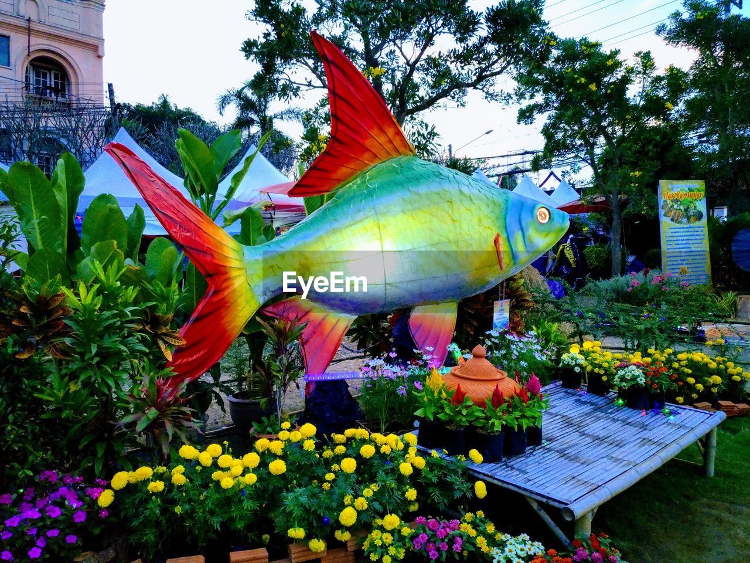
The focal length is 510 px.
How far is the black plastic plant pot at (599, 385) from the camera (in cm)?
367.2
